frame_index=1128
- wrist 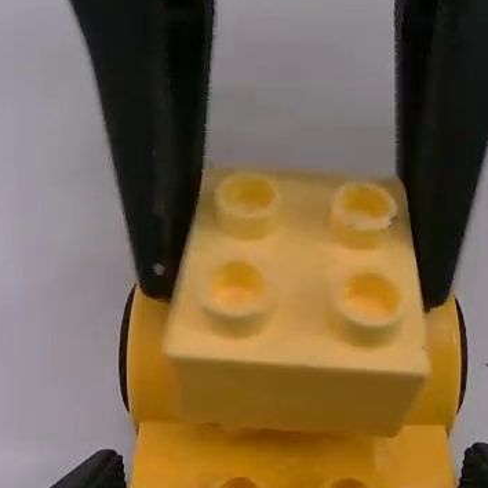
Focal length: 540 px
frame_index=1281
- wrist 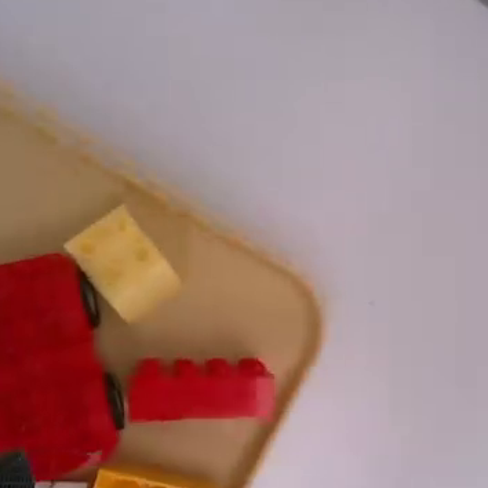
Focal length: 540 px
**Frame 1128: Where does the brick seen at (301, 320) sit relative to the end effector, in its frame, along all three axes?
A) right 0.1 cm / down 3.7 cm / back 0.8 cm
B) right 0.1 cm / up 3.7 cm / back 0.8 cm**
B

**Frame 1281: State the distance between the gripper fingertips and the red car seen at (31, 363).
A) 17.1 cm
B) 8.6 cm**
A

